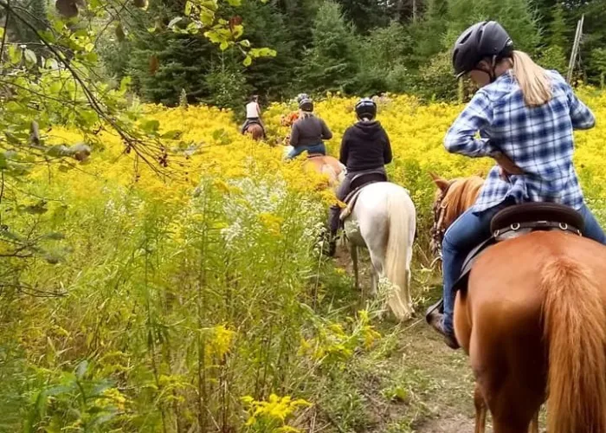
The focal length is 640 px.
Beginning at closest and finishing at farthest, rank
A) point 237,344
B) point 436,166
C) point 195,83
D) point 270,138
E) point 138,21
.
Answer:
point 138,21 → point 237,344 → point 436,166 → point 270,138 → point 195,83

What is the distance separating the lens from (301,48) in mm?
29031

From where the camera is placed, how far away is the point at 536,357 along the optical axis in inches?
110

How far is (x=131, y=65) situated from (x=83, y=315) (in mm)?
19726

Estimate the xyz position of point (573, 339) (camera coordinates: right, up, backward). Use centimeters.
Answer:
(107, -49, -255)

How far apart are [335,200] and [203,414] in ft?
6.16

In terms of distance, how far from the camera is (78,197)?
187 inches

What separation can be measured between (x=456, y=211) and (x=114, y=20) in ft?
10.6

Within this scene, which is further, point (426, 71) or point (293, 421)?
point (426, 71)

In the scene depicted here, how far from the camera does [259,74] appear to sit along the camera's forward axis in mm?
25422

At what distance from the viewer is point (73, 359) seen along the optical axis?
3.64 m

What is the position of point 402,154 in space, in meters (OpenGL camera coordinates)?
(1.69, 1.04, -10.88)

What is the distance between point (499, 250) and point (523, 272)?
0.34 metres

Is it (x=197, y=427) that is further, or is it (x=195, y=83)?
(x=195, y=83)

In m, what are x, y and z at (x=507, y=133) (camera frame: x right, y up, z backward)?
(1.08, 0.44, -3.40)

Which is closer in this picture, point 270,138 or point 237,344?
point 237,344

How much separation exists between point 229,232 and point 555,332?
1894mm

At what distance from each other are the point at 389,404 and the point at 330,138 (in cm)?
659

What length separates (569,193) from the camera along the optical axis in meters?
3.43

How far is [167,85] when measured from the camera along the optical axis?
23125mm

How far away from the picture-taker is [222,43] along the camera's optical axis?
8.91ft

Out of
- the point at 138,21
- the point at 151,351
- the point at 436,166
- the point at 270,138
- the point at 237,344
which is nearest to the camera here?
the point at 138,21

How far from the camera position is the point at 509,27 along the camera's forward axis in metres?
26.8
